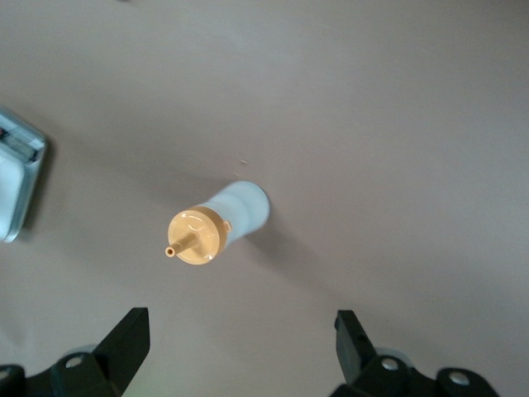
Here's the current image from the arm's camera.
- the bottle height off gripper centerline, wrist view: Up: 0.8 inches.
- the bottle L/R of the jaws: Left.
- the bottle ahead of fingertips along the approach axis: 5.1 inches.
